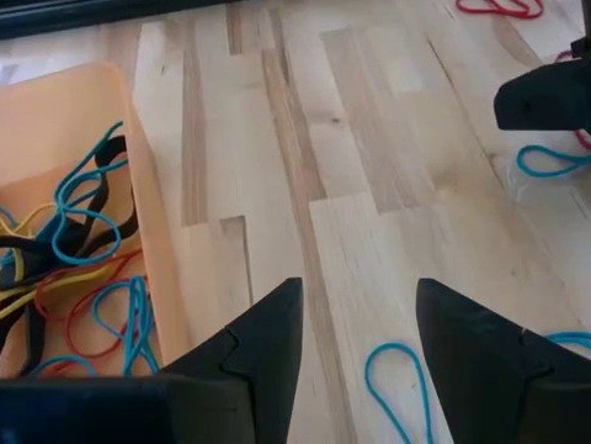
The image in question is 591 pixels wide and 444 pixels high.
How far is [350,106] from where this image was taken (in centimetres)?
32.0

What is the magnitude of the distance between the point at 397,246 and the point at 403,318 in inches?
1.85

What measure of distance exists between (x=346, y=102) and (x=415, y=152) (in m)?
0.075

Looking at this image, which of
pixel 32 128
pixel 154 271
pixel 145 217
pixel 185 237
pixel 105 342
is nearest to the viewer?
pixel 154 271

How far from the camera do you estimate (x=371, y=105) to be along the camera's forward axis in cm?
31.7

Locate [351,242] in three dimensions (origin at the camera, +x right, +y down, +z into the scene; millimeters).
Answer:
(36, 13, 251)

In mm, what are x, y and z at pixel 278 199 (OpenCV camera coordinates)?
(-11, -16, 277)

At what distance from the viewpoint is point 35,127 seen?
30.3cm

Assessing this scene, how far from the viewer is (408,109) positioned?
31.1 cm

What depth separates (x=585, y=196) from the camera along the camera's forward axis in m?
0.247

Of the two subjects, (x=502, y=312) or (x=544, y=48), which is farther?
(x=544, y=48)

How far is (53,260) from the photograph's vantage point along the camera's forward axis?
0.804 ft

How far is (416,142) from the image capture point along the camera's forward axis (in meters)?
0.291

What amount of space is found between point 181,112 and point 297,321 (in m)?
0.291

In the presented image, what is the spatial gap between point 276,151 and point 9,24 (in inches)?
13.48

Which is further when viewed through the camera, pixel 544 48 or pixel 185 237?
pixel 544 48

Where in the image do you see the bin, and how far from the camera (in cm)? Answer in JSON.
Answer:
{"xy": [51, 185], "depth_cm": 30.9}

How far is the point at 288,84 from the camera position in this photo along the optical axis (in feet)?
1.128
